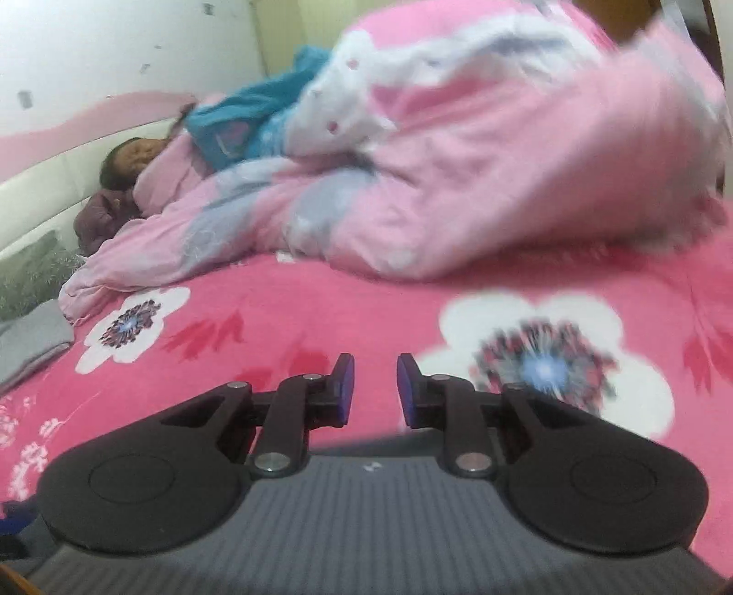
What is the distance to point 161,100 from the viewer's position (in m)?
1.12

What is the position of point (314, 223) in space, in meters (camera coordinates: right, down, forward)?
(-0.092, -0.099, 0.538)

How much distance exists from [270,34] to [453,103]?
1.99 metres

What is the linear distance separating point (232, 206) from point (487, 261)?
0.47 m

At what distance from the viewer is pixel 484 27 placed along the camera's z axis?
42.9 centimetres

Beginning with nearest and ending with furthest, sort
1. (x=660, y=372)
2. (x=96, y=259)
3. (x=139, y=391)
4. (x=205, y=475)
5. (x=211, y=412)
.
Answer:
(x=205, y=475), (x=211, y=412), (x=660, y=372), (x=139, y=391), (x=96, y=259)

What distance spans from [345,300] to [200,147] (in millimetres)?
603

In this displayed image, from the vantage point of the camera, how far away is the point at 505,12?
418 millimetres

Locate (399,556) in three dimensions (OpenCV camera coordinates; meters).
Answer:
(0.004, 0.035, 0.034)

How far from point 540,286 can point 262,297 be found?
14.61 inches

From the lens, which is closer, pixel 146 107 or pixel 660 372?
pixel 660 372

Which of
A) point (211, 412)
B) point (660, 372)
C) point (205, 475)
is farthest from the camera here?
point (660, 372)

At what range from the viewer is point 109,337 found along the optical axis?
0.45 metres

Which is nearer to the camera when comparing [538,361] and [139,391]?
[538,361]

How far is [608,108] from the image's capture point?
254mm

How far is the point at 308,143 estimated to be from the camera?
2.011ft

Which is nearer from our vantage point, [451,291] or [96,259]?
[451,291]

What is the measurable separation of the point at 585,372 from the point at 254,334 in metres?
0.36

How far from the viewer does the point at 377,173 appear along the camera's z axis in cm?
54.7

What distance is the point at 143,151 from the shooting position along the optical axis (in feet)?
2.65

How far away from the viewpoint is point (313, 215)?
545 mm

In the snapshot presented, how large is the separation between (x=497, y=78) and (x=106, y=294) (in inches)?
32.26

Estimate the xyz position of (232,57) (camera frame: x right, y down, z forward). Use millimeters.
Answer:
(-834, -1354, 1582)
